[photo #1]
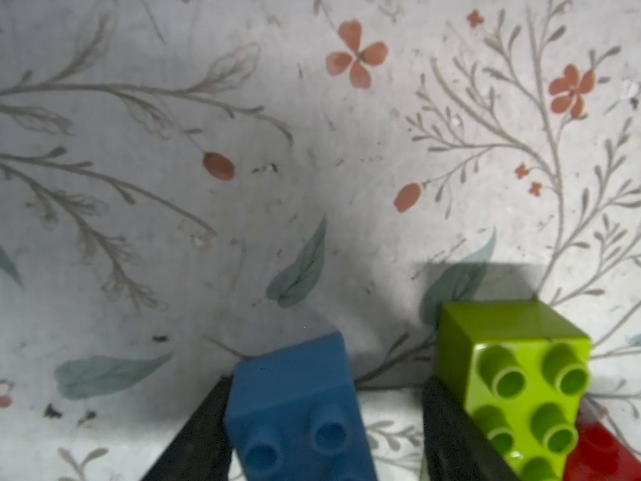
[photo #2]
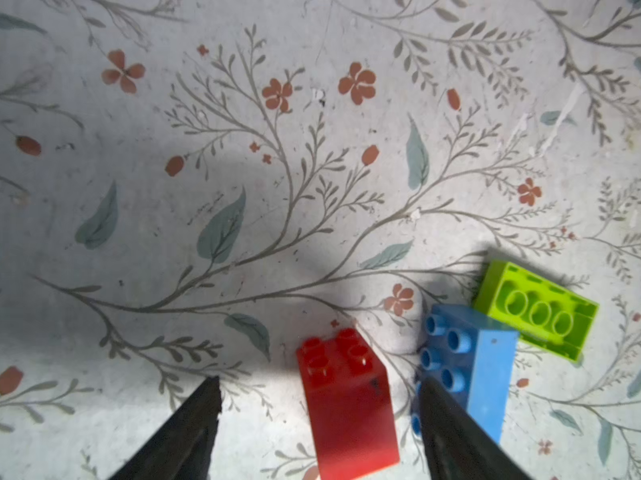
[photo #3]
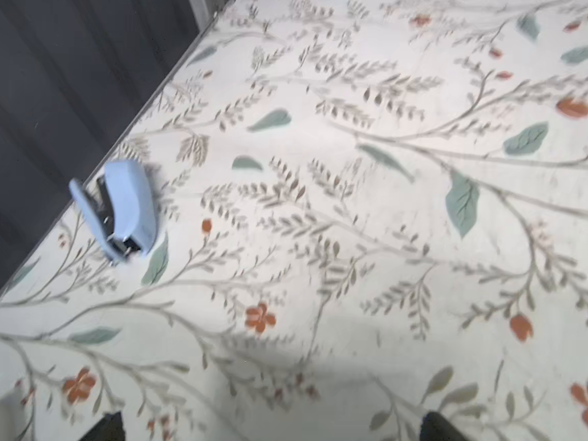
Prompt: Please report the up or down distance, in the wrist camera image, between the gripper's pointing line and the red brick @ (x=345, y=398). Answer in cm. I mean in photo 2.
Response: 0.4 cm down

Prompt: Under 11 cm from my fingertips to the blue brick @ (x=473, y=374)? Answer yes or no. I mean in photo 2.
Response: yes

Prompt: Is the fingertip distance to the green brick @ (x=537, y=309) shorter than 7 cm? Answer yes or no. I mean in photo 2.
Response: no

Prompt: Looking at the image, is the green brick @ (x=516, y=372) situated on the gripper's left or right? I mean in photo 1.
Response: right

